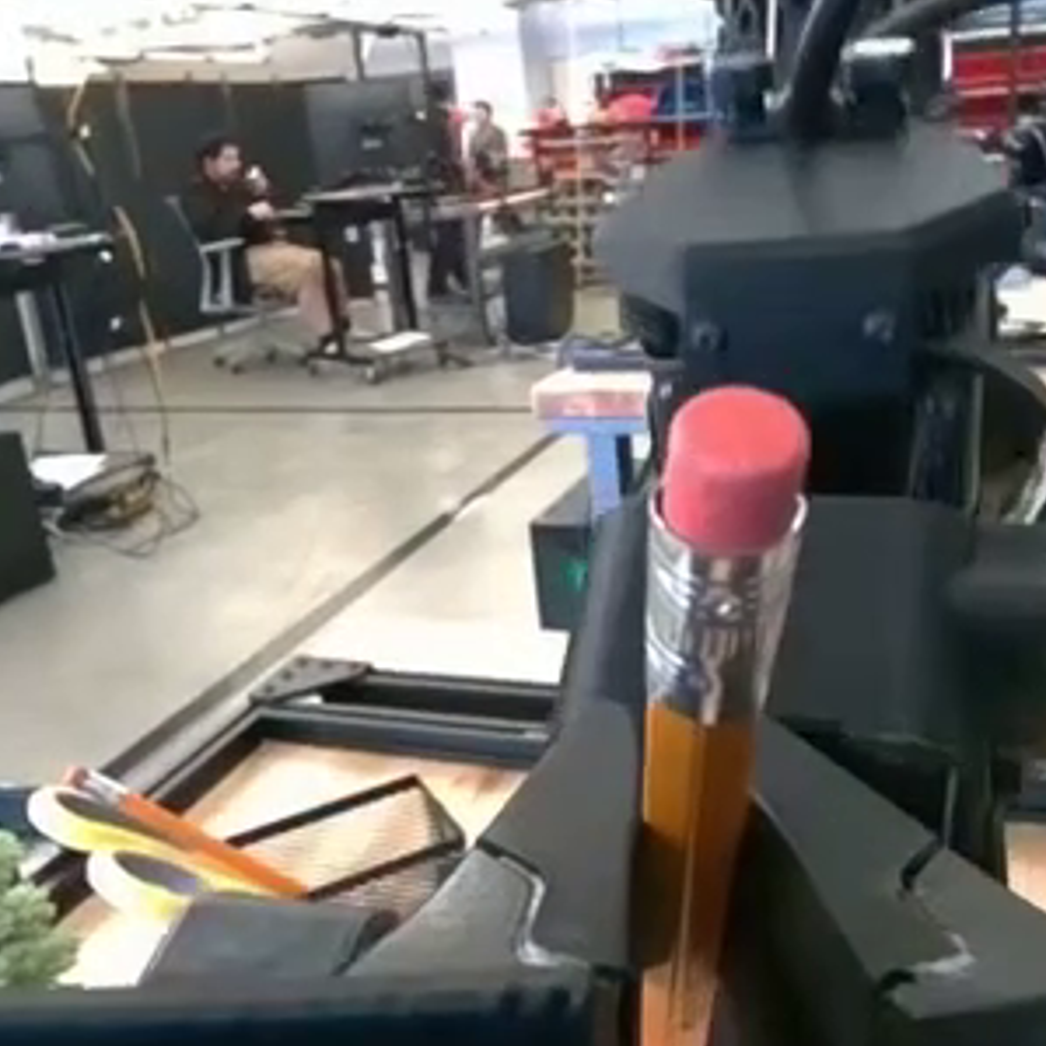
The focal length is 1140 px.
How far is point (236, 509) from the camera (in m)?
3.978
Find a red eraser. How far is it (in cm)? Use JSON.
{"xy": [732, 470], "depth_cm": 6.7}
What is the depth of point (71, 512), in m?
3.932
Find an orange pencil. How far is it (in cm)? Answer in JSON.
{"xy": [690, 683], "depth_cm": 7.6}
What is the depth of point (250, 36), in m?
4.772
